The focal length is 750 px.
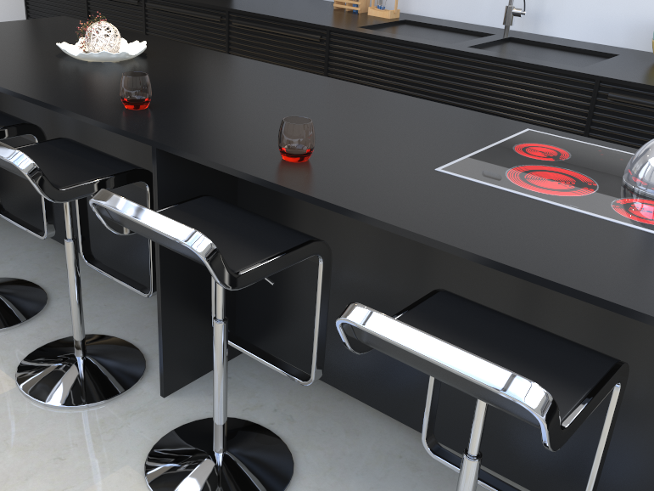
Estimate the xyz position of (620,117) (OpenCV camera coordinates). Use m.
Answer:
(1.23, -0.54, 3.20)

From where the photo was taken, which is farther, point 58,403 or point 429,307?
point 58,403

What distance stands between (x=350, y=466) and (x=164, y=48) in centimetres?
194

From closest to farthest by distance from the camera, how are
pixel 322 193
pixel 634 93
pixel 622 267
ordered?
pixel 622 267 → pixel 322 193 → pixel 634 93

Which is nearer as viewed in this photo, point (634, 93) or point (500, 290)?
point (500, 290)

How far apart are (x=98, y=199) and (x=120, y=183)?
1.50ft

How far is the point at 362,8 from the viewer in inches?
176

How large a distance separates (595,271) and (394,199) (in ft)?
1.59

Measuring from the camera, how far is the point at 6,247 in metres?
3.28

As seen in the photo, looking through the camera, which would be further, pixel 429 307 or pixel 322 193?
pixel 322 193

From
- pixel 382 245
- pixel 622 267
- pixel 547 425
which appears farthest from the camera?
pixel 382 245

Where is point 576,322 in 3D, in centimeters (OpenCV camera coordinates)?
(58, 18, 178)

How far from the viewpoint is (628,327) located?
171cm

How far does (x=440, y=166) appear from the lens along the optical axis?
6.51 feet

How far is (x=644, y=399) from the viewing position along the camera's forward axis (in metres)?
1.73

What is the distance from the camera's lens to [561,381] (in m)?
1.33

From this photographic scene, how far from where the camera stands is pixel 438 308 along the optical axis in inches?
60.4

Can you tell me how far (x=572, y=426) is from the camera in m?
1.24

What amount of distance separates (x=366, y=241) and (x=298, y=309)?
386 mm

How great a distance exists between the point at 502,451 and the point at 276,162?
97cm

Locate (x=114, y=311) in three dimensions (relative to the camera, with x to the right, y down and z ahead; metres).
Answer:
(-0.81, 0.25, 2.86)

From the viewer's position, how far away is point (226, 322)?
192 cm

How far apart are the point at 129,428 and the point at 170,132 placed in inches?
35.3
